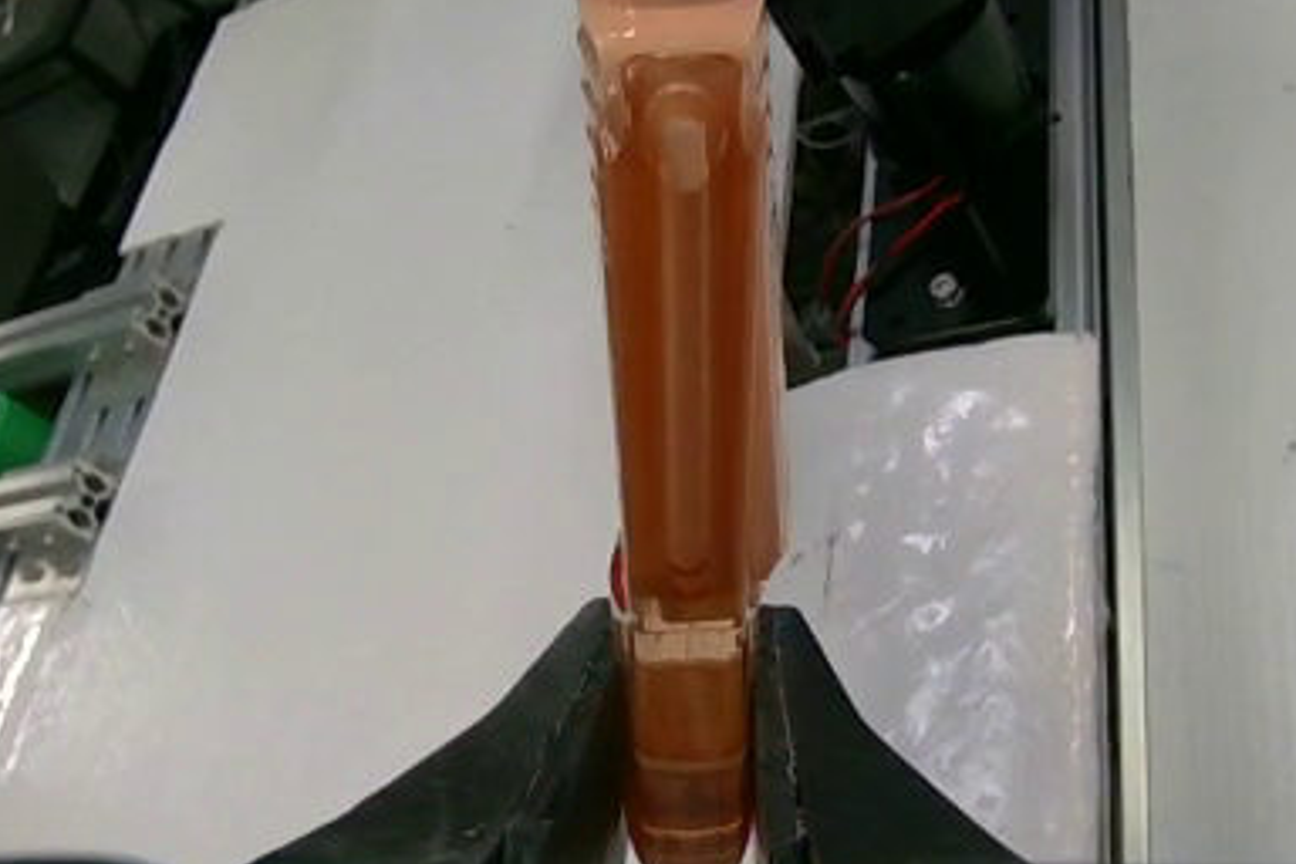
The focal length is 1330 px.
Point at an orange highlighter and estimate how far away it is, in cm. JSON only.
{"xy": [673, 8], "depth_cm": 8.8}
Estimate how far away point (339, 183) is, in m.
0.73
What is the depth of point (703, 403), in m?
0.10
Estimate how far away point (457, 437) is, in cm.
57.5
